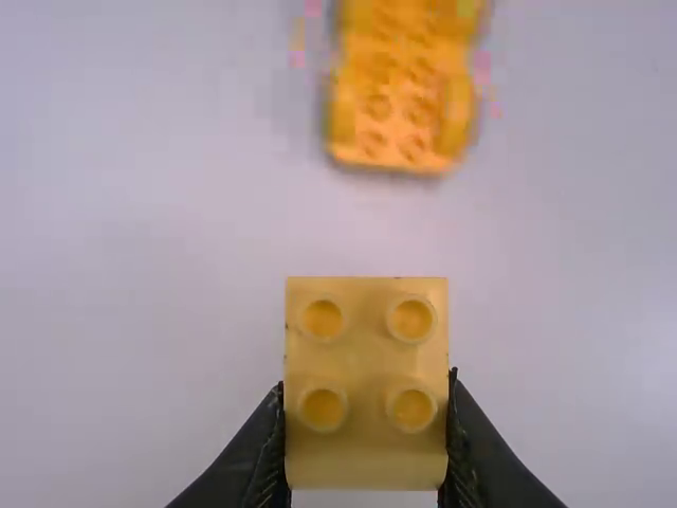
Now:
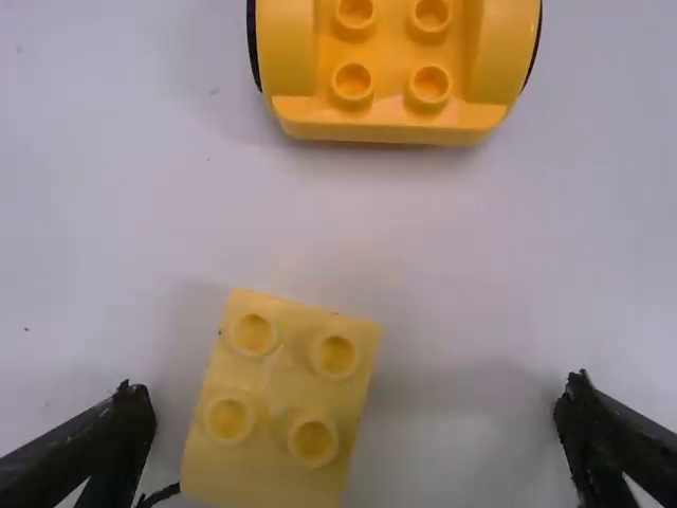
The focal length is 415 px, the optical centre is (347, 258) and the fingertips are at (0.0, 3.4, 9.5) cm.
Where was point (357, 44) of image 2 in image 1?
[379, 121]
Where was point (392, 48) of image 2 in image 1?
[399, 125]
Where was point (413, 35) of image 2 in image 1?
[409, 119]
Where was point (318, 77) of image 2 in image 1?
[357, 136]
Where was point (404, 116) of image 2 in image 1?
[403, 161]
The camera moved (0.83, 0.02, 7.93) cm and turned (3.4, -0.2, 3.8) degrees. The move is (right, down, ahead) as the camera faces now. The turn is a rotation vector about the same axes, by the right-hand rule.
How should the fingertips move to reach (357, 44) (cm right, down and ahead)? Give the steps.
In image 1: (379, 121)
Lens distortion: small
Without the rotation = (379, 121) rotated by (-3.4, 0.2, -3.8) degrees = (372, 146)
Disparity in y = 146 − 44 = 102 px
Pixels from centre = 146 − 258 = -112 px
Depth = (focal length × move down − pixels from centre × move ahead) ÷ disparity = (415 × 0.02 − (-112) × 7.93) ÷ 102 = (8.3 − (-888.16)) ÷ 102 = 896.46 ÷ 102 = 8.8 cm
Right of the camera = (x − centre x) × depth ÷ focal length = (357 − 347) × 8.8 ÷ 415 = 0.2 cm
Down from the camera = (y − centre y) × depth ÷ focal length = (44 − 258) × 8.8 ÷ 415 = -4.5 cm
Offset = (right, down, depth) − fingertips = (0.2, -4.5, 8.8) − (0.0, 3.4, 9.5) = (0.2, -7.9, -0.7) cm
Between the fingers? no
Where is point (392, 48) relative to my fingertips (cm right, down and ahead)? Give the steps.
In image 1: (399, 125)
Lens distortion: small
Without the rotation = (399, 125) rotated by (-3.4, 0.2, -3.8) degrees = (392, 148)
Disparity in y = 148 − 48 = 100 px
Pixels from centre = 148 − 258 = -110 px
Depth = (focal length × move down − pixels from centre × move ahead) ÷ disparity = (415 × 0.02 − (-110) × 7.93) ÷ 100 = (8.3 − (-872.3)) ÷ 100 = 880.6 ÷ 100 = 8.8 cm
Right of the camera = (x − centre x) × depth ÷ focal length = (392 − 347) × 8.8 ÷ 415 = 1.0 cm
Down from the camera = (y − centre y) × depth ÷ focal length = (48 − 258) × 8.8 ÷ 415 = -4.5 cm
Offset = (right, down, depth) − fingertips = (1.0, -4.5, 8.8) − (0.0, 3.4, 9.5) = (1.0, -7.9, -0.7) cm
Between the fingers? no
